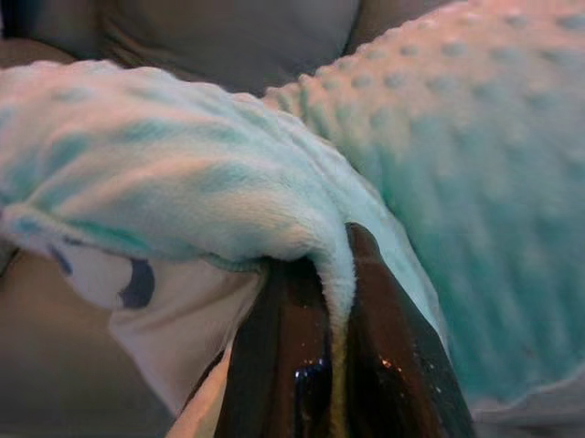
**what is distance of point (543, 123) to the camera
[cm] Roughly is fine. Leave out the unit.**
12

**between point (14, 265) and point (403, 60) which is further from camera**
point (14, 265)

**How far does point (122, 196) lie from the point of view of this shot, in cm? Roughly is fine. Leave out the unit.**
7

